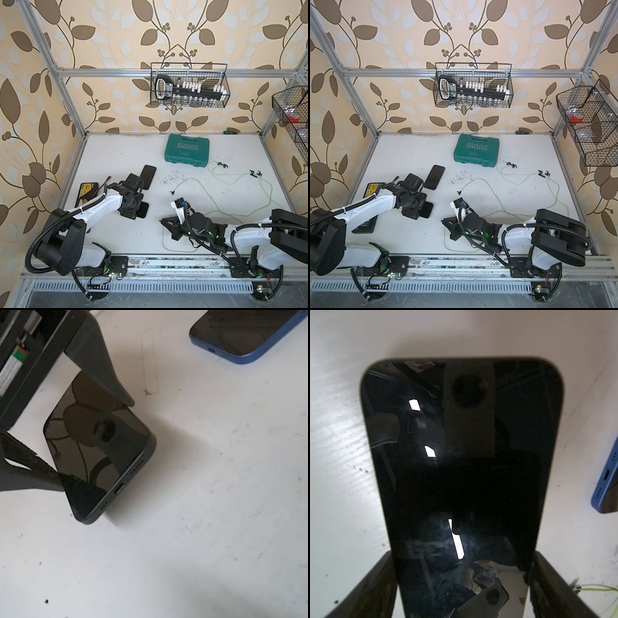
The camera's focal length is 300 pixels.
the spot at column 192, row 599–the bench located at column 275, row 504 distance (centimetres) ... 6
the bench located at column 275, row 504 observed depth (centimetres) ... 19
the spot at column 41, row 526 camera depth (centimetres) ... 24
